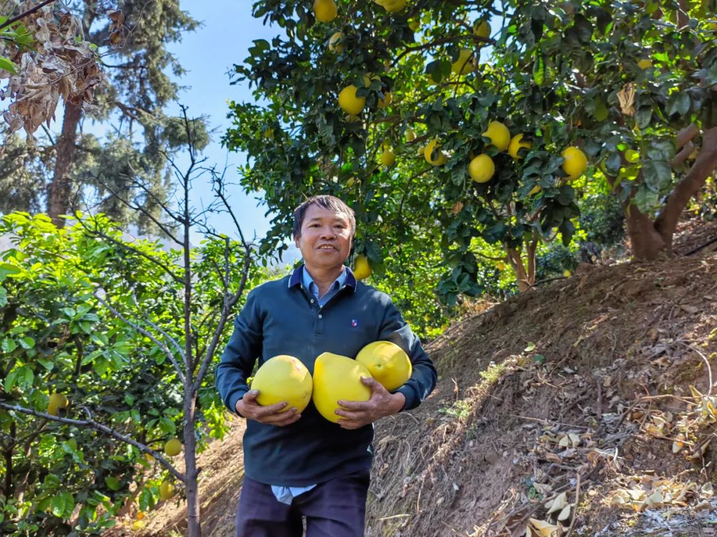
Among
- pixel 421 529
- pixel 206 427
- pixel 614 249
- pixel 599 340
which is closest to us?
pixel 421 529

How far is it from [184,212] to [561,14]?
1999 millimetres

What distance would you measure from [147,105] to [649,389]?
46.7 ft

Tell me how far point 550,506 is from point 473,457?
2.32 feet

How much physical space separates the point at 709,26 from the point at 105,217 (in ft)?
13.2

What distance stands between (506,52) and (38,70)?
7.54 ft

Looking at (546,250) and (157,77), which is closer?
(546,250)

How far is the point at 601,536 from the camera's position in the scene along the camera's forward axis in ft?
7.53

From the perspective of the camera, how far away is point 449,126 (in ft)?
11.5

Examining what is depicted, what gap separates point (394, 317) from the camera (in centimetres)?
192

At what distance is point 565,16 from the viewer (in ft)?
8.64

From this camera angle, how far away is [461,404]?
3.74 m

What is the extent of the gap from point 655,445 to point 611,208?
7.20m

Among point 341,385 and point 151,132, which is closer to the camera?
point 341,385

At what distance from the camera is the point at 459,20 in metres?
4.74

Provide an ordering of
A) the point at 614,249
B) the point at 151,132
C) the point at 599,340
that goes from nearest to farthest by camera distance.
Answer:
the point at 599,340 < the point at 614,249 < the point at 151,132

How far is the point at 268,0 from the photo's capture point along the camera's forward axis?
152 inches

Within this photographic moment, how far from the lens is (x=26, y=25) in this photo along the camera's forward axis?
200 cm

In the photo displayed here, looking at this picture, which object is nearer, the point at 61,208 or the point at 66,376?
the point at 66,376

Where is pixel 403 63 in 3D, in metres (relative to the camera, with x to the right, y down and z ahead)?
(0.45, -2.04, 5.58)

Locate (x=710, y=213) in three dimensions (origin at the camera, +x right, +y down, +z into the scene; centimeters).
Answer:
(408, -64, 651)

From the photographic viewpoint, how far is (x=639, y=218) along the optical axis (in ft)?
15.0

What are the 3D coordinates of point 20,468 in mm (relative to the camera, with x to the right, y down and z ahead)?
(-2447, 1448, 4059)
